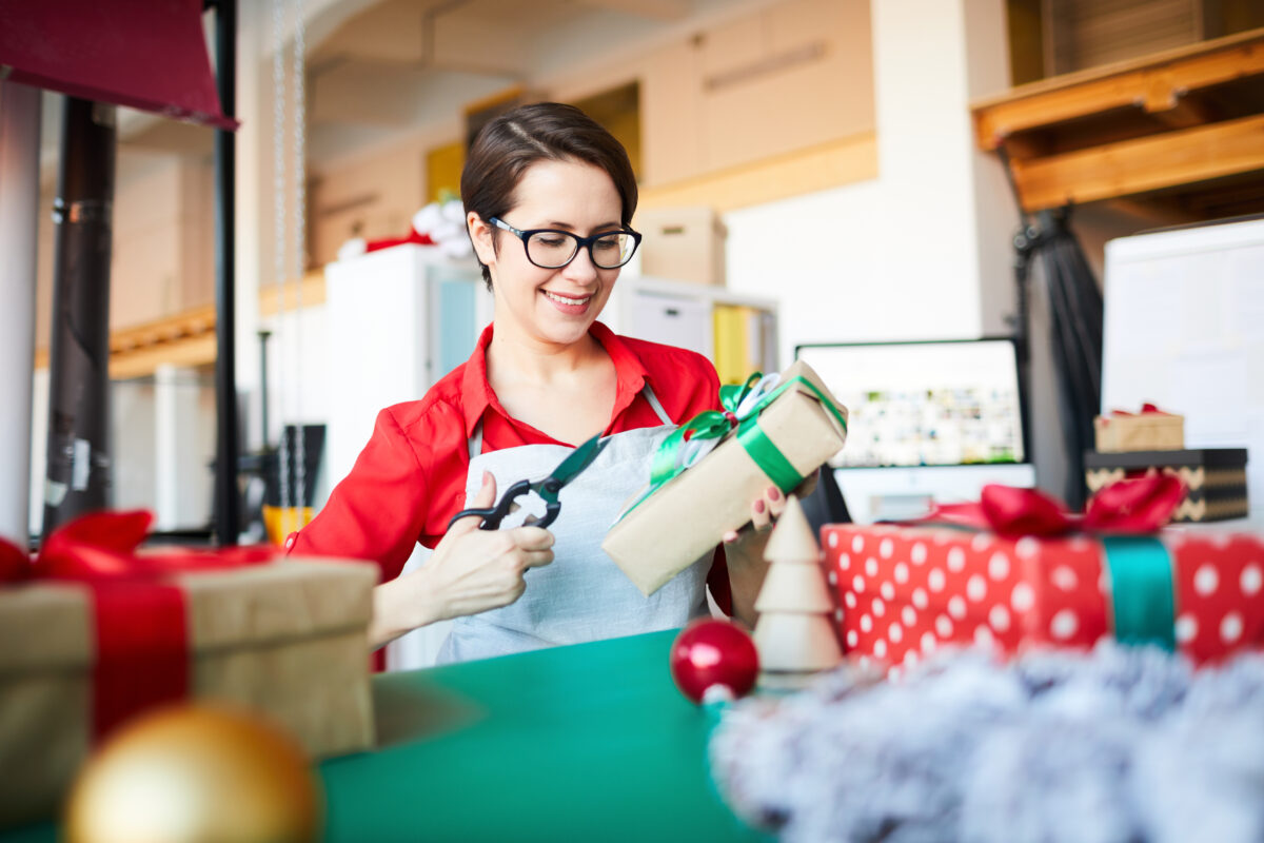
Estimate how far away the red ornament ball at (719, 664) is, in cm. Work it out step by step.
Endpoints: (669, 660), (759, 660)
True span ~ 5.9 cm
Span in the image = 759 - 669 = 90 px
Focal length ~ 980 px
Depth = focal length * true span / span in the image = 980 * 5.9 / 90 = 64.2 cm
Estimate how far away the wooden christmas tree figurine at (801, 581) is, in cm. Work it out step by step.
Endpoints: (786, 503), (809, 679)
True span ~ 12.5 cm
Span in the image = sqrt((809 - 786)**2 + (679 - 503)**2) = 177 px
Depth = focal length * true span / span in the image = 980 * 12.5 / 177 = 69.2 cm
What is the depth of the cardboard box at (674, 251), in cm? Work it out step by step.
Endpoints: (641, 246), (725, 246)
True span ~ 26.6 cm
Span in the image = 725 - 641 = 84 px
Depth = focal length * true span / span in the image = 980 * 26.6 / 84 = 310.3 cm
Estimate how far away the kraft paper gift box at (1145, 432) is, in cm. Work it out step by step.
Endpoints: (1095, 433), (1183, 429)
True span ~ 18.1 cm
Span in the image = sqrt((1183 - 1095)**2 + (433 - 429)**2) = 88 px
Depth = focal length * true span / span in the image = 980 * 18.1 / 88 = 201.6 cm
